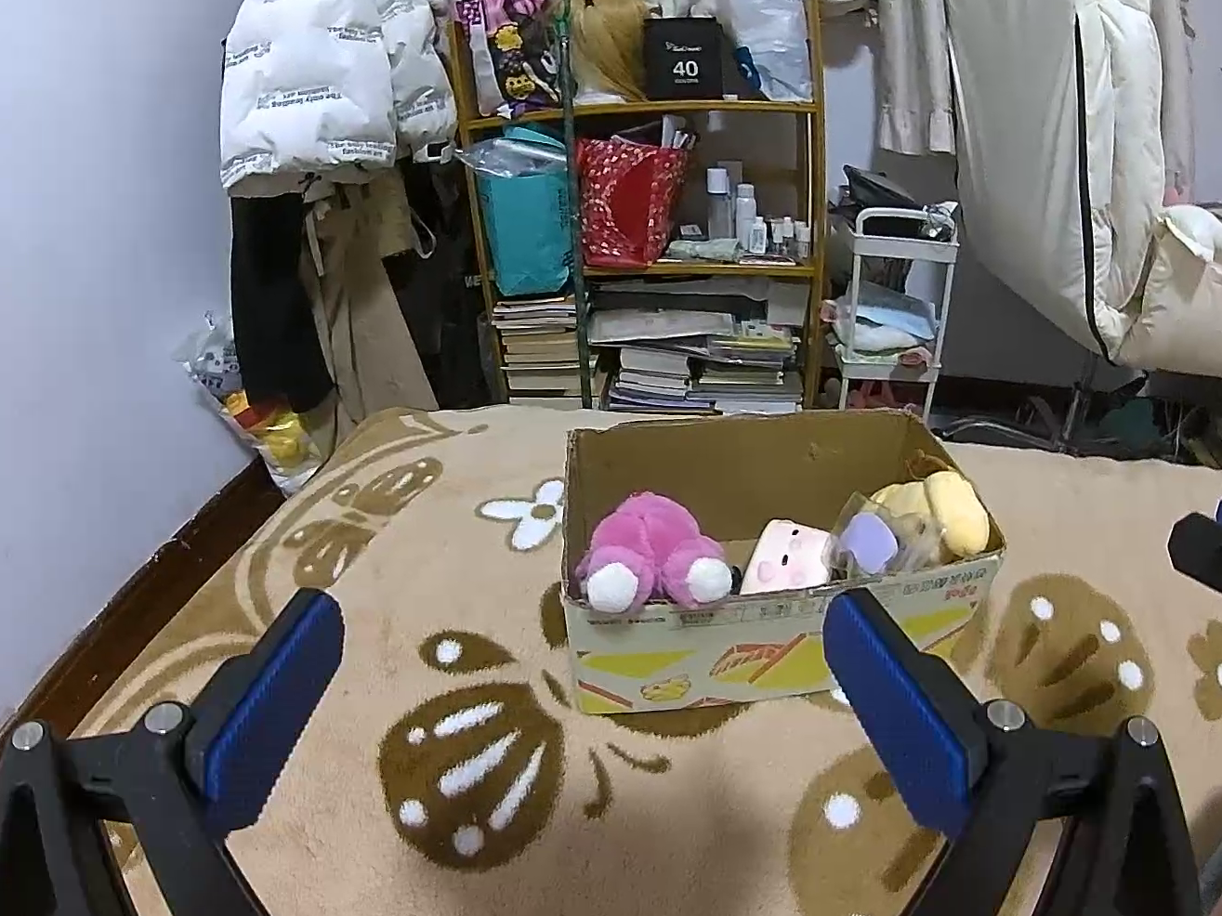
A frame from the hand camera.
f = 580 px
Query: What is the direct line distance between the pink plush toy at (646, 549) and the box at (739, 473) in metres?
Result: 0.160 metres.
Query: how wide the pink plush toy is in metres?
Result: 0.059 metres.
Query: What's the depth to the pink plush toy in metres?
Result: 0.246 metres.
